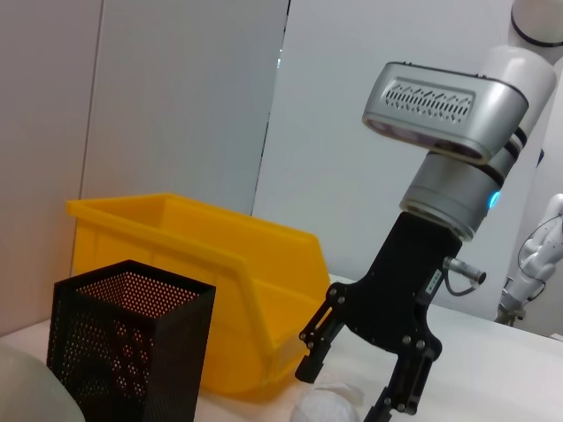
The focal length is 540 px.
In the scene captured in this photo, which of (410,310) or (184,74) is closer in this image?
(410,310)

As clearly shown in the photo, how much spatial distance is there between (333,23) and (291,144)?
189 millimetres

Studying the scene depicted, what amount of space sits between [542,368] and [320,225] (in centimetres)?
36.3

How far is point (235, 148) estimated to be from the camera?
774 mm

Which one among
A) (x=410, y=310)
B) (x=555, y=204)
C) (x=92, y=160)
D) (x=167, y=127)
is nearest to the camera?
(x=410, y=310)

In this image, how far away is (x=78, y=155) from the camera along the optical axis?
0.493m

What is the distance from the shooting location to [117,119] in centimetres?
52.9

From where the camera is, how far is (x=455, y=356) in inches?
23.96

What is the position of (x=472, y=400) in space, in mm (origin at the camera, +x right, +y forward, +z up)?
(179, 512, -178)

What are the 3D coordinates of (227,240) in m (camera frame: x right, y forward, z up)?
(-0.054, 0.546, -0.030)

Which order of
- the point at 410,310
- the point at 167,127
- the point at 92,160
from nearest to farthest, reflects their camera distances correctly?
1. the point at 410,310
2. the point at 92,160
3. the point at 167,127

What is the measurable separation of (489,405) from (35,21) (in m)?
0.513

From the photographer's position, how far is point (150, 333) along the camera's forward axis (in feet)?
0.966

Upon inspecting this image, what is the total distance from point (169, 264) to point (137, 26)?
0.247 m

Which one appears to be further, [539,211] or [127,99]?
[539,211]

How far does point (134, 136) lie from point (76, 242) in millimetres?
139

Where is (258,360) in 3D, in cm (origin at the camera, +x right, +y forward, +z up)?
(-1.7, 40.5, -11.2)

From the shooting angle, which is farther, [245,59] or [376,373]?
[245,59]

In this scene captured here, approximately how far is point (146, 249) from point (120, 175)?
0.146 m

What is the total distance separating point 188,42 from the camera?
0.609 m

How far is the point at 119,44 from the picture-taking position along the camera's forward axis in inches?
20.04

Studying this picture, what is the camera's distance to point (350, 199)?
32.69 inches

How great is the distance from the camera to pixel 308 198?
0.851 metres
